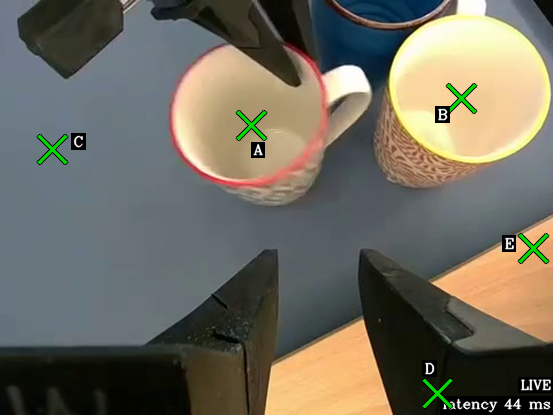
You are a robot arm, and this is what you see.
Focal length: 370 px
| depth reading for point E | 23.5 centimetres |
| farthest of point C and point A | point C |
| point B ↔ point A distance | 14.8 centimetres |
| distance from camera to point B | 25.2 centimetres |
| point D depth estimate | 6.0 centimetres |
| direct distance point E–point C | 37.5 centimetres |
